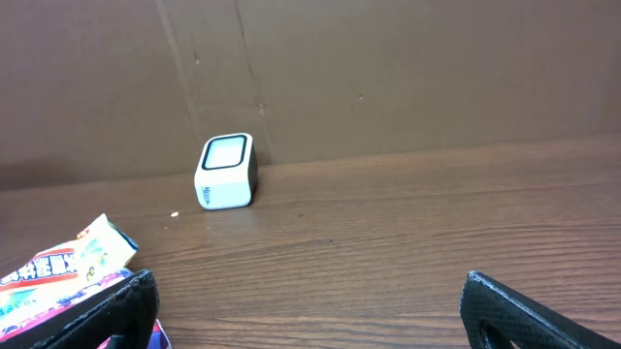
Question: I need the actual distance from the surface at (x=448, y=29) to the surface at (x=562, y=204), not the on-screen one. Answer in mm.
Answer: 317 millimeters

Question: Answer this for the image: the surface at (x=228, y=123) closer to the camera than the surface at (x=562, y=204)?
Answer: no

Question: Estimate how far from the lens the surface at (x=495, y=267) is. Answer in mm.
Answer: 325 millimeters

